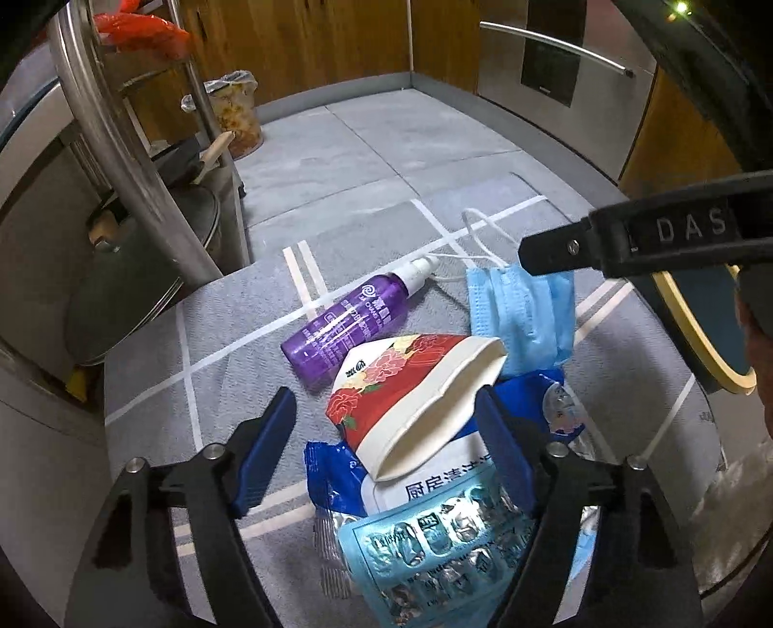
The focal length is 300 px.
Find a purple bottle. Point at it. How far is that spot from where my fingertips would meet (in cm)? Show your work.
Where the fingertips would meet: pixel (382, 394), depth: about 13.1 cm
Purple bottle: pixel (318, 349), depth: about 17.4 cm
Forward = object depth - fingertip depth = 17.4 - 13.1 = 4.3 cm
Right of the fingertips: about -3.9 cm
Down from the fingertips: about -1.5 cm
Total distance = sqrt(forward^2 + right^2 + down^2) = sqrt(4.3^2 + (-3.9)^2 + (-1.5)^2) = 6.0 cm
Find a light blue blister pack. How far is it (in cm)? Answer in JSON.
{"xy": [433, 557], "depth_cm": 9.9}
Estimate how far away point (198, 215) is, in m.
0.32
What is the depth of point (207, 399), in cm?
18.7
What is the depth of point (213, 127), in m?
0.52
